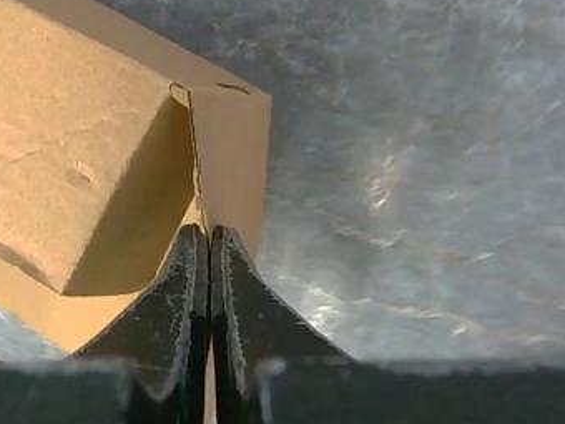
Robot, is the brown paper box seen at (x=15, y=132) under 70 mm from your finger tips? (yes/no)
yes

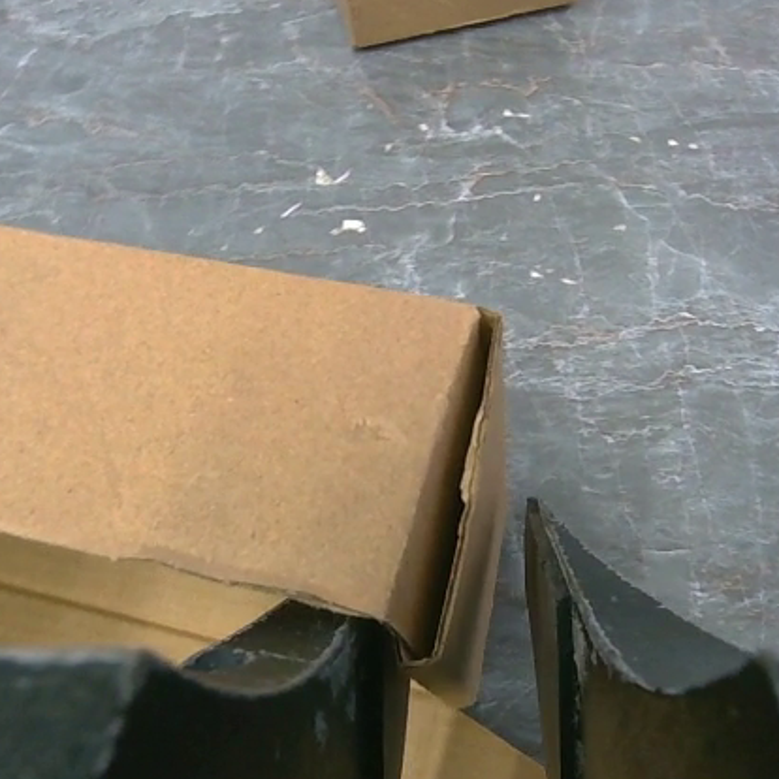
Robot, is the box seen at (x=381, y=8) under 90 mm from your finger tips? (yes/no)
no

